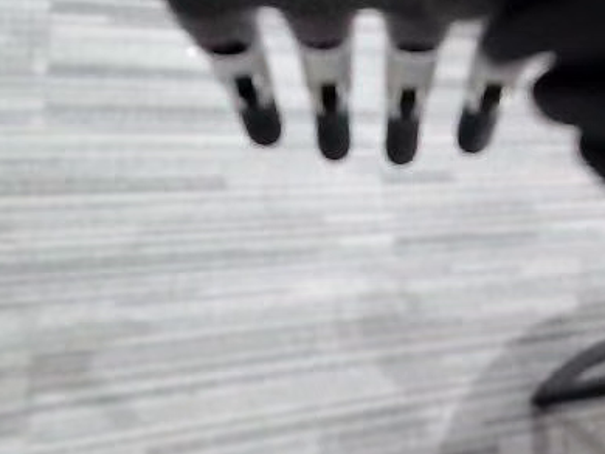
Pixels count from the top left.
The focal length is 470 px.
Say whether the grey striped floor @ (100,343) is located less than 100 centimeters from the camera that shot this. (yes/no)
yes
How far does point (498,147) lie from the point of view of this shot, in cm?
77.9
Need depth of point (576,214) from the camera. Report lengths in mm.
731
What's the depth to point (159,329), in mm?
565
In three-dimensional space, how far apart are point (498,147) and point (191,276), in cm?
54.2
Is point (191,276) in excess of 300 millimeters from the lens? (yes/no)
yes
